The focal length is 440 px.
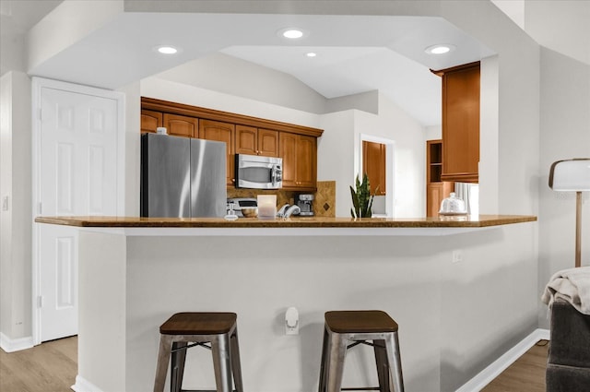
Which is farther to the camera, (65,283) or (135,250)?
(65,283)

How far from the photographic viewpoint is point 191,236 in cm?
224

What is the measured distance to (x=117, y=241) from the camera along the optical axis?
7.36ft

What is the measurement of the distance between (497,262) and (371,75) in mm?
3591

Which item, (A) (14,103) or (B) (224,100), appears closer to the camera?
(A) (14,103)

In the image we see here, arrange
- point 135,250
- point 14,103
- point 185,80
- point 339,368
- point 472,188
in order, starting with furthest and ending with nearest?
point 472,188
point 185,80
point 14,103
point 135,250
point 339,368

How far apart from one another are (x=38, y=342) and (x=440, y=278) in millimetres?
3180

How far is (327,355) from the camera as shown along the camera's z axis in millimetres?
1997

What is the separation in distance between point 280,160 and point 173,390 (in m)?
3.97

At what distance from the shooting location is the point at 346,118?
604cm

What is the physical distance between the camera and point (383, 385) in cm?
210

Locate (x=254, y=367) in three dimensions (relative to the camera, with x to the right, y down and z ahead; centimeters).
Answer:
(-21, 89, 229)

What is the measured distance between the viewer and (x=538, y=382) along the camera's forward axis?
283 centimetres

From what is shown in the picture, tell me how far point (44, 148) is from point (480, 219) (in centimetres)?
331

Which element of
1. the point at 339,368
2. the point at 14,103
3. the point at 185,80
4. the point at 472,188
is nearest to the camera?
the point at 339,368

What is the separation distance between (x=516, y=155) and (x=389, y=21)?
1.75 m

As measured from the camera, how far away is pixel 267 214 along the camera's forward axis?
2.34 metres

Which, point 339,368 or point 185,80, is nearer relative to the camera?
point 339,368

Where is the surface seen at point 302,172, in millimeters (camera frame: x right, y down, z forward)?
(110, -324, 6172)

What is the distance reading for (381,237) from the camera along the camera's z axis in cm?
236

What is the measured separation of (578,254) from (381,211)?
394 cm

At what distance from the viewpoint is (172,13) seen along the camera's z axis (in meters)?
2.35

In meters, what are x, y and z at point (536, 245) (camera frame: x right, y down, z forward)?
(2.12, 0.44, 3.85)
